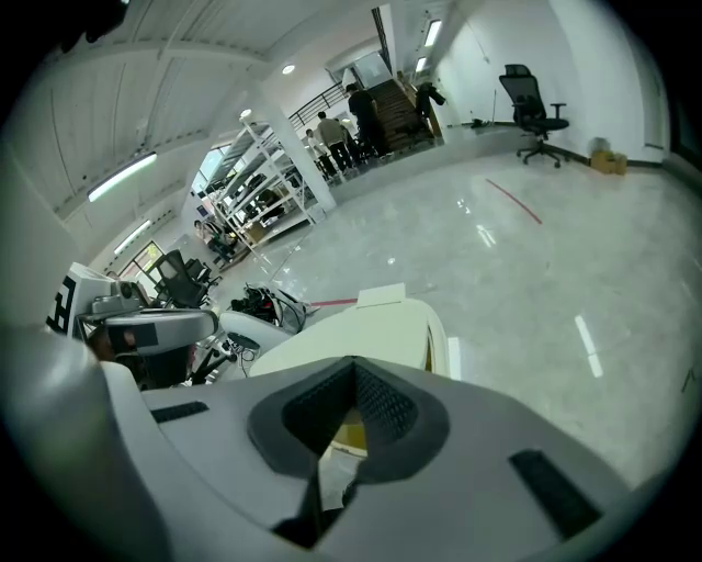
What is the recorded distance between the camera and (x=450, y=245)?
0.863m

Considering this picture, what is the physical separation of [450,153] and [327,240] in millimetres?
2107

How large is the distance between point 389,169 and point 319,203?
1210 mm

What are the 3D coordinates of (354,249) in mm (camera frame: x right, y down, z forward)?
(9, -235, 1342)

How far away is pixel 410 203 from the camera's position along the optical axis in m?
1.498

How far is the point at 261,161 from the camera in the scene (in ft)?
7.598

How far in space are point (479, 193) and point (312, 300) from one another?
157.2 centimetres

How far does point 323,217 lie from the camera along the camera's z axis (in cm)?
253.3

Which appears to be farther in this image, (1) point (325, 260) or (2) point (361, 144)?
(2) point (361, 144)

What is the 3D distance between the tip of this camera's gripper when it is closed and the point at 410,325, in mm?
169

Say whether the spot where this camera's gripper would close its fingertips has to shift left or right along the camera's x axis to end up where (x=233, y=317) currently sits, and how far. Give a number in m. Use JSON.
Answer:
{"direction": "left", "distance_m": 0.541}

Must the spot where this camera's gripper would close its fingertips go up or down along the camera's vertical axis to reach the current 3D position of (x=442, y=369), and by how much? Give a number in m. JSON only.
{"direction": "down", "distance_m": 0.068}

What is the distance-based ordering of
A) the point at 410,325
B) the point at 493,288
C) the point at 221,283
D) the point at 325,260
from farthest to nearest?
the point at 221,283
the point at 325,260
the point at 493,288
the point at 410,325

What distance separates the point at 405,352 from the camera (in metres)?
0.216

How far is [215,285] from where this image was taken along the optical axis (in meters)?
3.714

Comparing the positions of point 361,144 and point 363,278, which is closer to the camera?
point 363,278

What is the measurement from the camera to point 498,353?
0.413m

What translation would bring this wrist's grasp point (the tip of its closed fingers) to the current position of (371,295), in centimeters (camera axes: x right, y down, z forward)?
(4.3, -1.7, 22.9)

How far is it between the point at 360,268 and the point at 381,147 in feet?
12.375

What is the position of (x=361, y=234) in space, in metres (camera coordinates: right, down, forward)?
(0.070, -0.403, 1.484)

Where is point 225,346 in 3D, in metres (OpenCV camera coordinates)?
(-1.019, 0.540, 1.069)

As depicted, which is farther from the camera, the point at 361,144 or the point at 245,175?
the point at 361,144

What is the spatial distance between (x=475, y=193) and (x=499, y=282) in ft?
3.232

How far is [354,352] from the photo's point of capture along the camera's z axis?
251 mm

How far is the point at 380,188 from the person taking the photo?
93.12 inches

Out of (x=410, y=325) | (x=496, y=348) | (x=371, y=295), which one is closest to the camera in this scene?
(x=410, y=325)

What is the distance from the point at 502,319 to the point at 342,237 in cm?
144.1
